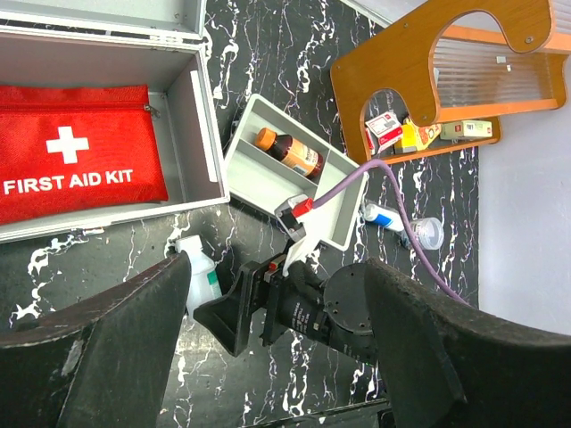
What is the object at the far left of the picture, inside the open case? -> A red first aid kit pouch
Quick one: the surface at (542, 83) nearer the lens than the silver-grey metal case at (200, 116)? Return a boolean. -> false
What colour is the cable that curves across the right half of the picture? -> Purple
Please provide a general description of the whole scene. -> A black surface with white marbling holds an open grey case containing a red first aid kit, a pale tray with a brown bottle in it, and several other containers. A wooden shelf unit with small boxes stands at the upper right. Black robotic parts and a purple cable extend over the surface in the foreground.
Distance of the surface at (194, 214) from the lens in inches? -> 17.7 inches
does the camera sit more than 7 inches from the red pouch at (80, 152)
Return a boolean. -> true
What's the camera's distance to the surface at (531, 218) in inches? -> 30.4 inches
